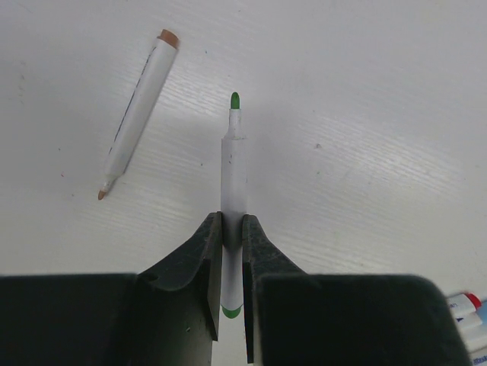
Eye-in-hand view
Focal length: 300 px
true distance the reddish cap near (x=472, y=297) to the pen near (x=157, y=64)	10.8 inches
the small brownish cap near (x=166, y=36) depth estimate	6.9 inches
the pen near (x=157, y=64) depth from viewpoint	7.0 inches
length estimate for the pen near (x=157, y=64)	4.4 inches
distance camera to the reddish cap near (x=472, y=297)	8.6 inches
